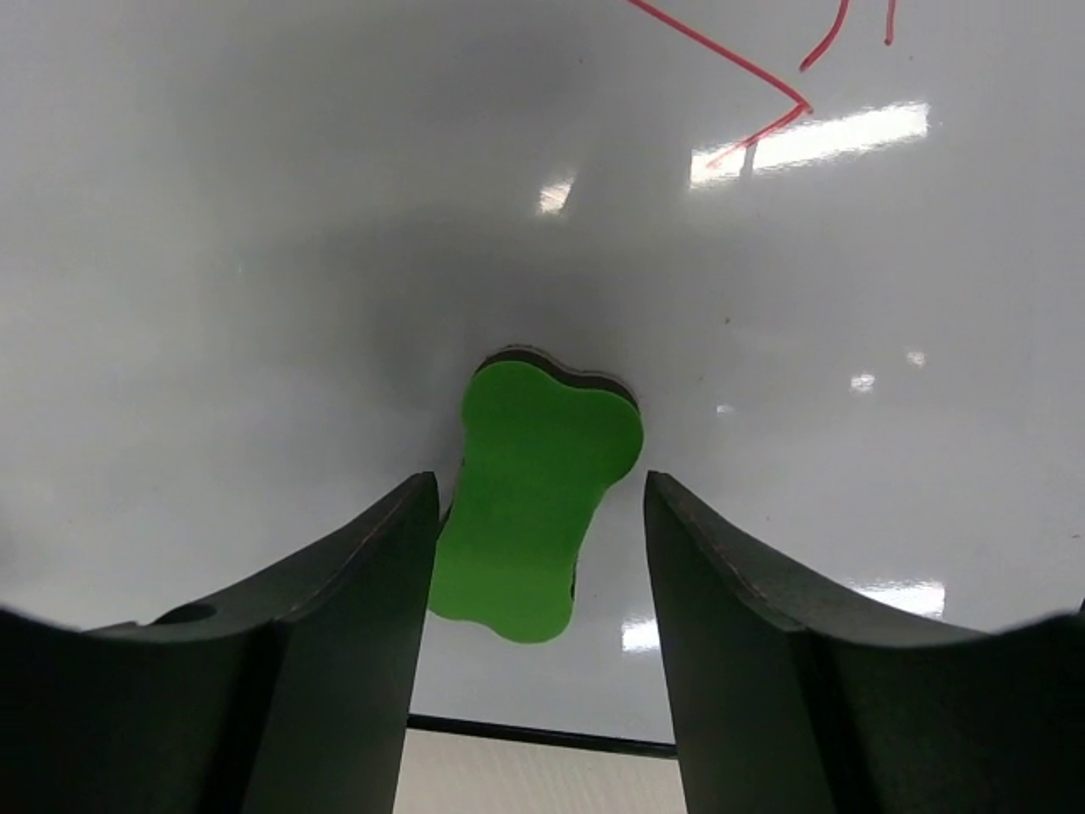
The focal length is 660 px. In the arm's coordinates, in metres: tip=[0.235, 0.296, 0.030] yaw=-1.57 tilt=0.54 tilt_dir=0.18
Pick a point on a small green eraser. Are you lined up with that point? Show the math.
Small green eraser: pixel (551, 431)
Where the gripper would land: (542, 479)
Gap right in the picture ≈ 0.002 m
Gap up in the picture ≈ 0.012 m
Picture right, in the arm's axes = (cos(yaw), sin(yaw)) = (cos(-1.57), sin(-1.57)) = (0.001, -1.000)
Picture up, in the arm's axes = (-sin(yaw), cos(yaw)) = (1.000, 0.001)
Move = gap right · picture right + gap up · picture up = 0.002 · (0.001, -1.000) + 0.012 · (1.000, 0.001) = (0.012, -0.002) m
Goal = tip + move = (0.235, 0.296) + (0.012, -0.002) = (0.247, 0.294) m
Distance to move = √(0.012² + (-0.002)²) = 0.012 m
Lined up (within 0.02 m)? 0.012 < 0.02, so yes
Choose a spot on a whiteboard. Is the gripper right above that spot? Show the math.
Whiteboard: pixel (280, 212)
Where the gripper would land: (542, 479)
Gap right in the picture ≈ -0.063 m
Gap up in the picture ≈ 0.060 m
Picture right, in the arm's axes = (cos(yaw), sin(yaw)) = (cos(-1.57), sin(-1.57)) = (0.001, -1.000)
Picture up, in the arm's axes = (-sin(yaw), cos(yaw)) = (1.000, 0.001)
Move = gap right · picture right + gap up · picture up = -0.063 · (0.001, -1.000) + 0.060 · (1.000, 0.001) = (0.060, 0.063) m
Goal = tip + move = (0.235, 0.296) + (0.060, 0.063) = (0.295, 0.359) m
Distance to move = √(0.060² + 0.063²) = 0.087 m
Lined up (within 0.02 m)? 0.087 ≥ 0.02, so no
